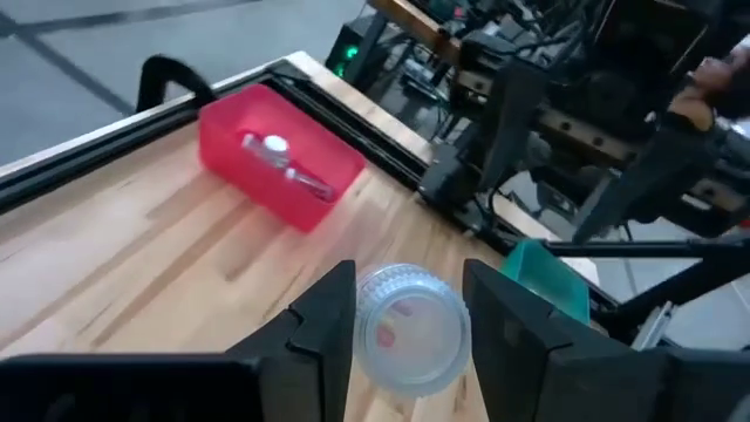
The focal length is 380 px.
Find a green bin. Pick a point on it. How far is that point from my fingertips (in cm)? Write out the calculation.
Where the fingertips would meet: at (412, 280), depth ~ 11.0 cm
Green bin: at (534, 269), depth ~ 61.7 cm
Ahead = object depth - fingertip depth = 61.7 - 11.0 = 50.7 cm
Right of the fingertips ~ 24.7 cm
Down from the fingertips ~ 7.1 cm
Distance = sqrt(ahead**2 + right**2 + down**2) = sqrt(50.7**2 + 24.7**2 + 7.1**2) = 56.8 cm
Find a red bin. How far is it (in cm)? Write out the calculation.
Position in the image: (253, 113)
Opposite edges: (207, 105), (337, 199)
Size in the image = sqrt((337 - 207)**2 + (199 - 105)**2) = 160 px
True size ~ 20.2 cm
Depth = focal length * true size / size in the image = 380 * 20.2 / 160 = 48.0 cm
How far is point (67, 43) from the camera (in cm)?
169.3
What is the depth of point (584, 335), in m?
0.065
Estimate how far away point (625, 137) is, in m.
0.238
